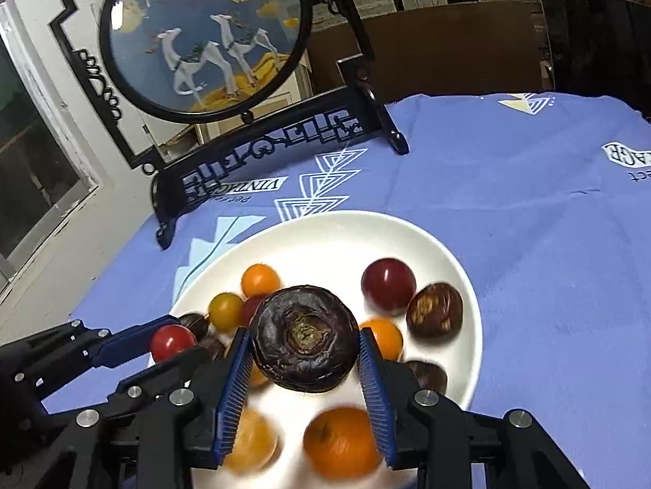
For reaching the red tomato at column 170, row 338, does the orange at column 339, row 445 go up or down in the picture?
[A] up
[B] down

[A]

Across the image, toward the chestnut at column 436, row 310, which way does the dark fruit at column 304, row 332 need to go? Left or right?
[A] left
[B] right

[B]

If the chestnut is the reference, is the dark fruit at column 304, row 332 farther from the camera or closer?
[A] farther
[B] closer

[B]

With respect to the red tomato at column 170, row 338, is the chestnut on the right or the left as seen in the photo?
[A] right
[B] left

[A]

